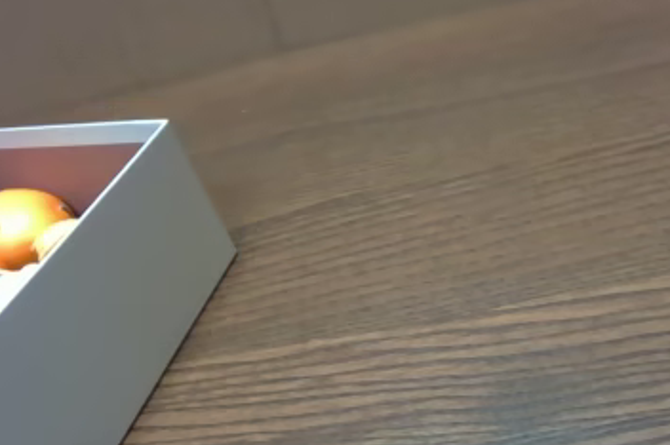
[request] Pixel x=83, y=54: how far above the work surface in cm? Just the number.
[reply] 3.9
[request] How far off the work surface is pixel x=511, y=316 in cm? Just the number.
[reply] 0.0
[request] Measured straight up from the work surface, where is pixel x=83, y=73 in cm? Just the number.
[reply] 2.3
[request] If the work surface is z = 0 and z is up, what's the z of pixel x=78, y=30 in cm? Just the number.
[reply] 6.0
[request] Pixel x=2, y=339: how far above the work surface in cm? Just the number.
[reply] 8.4
